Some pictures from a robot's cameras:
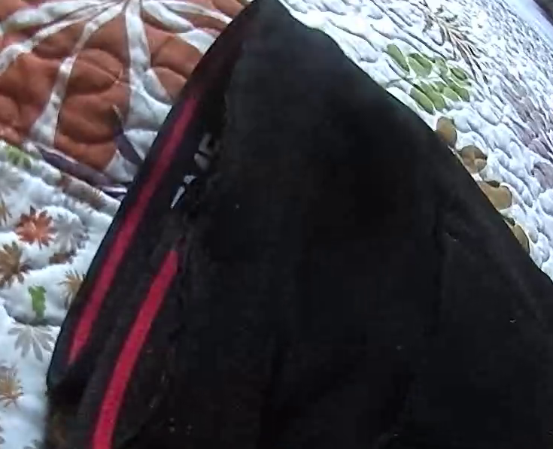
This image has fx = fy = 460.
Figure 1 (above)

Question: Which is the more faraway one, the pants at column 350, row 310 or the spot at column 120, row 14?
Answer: The spot at column 120, row 14 is deeper.

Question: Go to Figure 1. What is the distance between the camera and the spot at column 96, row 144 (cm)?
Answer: About 15.2 cm from the camera.

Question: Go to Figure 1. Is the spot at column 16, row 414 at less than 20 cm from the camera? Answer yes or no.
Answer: yes

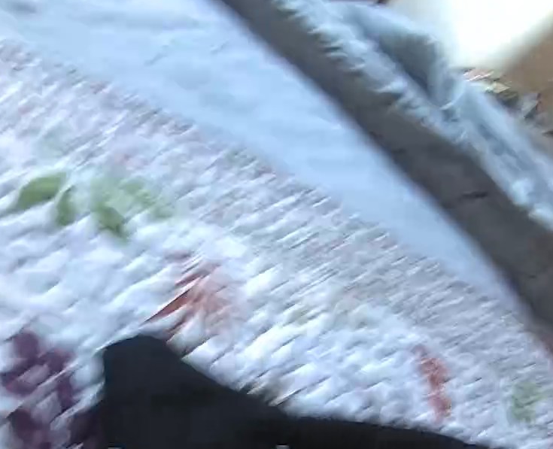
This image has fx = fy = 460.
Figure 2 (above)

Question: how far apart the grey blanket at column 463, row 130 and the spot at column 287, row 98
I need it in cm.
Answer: I'd say 36.8 cm.

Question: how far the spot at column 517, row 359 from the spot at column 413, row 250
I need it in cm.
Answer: Just about 24.6 cm.

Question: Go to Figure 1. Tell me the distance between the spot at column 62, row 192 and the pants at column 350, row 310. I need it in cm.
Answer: It comes to 9.7 cm.

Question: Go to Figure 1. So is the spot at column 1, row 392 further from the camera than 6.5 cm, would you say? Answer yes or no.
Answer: yes

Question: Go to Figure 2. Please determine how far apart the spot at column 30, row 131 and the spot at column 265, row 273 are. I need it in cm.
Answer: They're about 23.1 cm apart.

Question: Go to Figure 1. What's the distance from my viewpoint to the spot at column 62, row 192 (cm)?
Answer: 14.0 cm from the camera.

